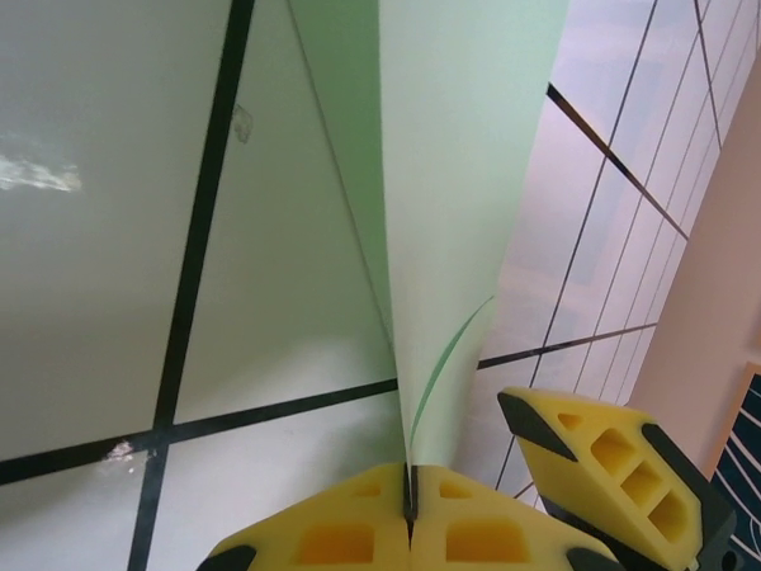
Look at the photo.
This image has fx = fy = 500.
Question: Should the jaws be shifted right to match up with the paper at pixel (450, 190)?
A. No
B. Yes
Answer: B

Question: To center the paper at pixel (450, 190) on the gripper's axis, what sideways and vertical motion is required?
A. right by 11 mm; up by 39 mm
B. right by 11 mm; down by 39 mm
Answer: A

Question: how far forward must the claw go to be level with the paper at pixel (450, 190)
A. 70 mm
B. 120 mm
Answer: A

